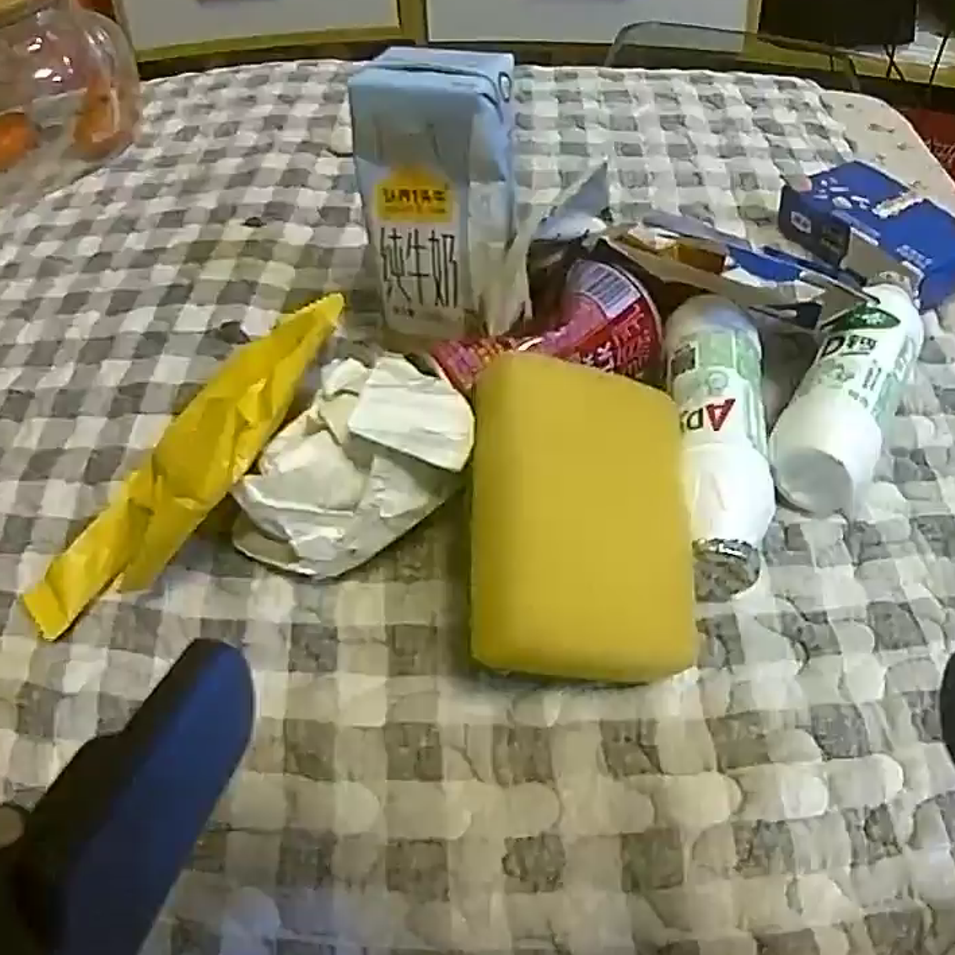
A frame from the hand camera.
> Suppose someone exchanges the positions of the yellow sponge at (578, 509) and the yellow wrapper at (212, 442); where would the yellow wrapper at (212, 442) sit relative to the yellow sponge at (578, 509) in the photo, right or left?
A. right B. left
A. right
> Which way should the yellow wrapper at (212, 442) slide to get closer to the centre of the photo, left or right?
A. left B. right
B. right
